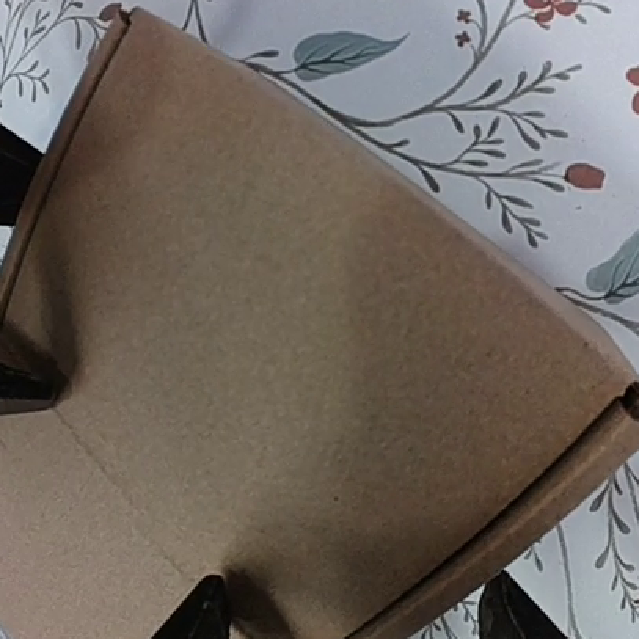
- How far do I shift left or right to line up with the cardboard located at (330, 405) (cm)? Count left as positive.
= +0.4
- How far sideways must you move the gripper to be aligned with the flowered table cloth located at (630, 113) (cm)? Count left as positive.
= -6.7
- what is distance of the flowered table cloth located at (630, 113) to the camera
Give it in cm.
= 11.0
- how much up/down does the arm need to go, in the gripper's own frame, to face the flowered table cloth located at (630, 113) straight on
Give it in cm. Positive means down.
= -8.7
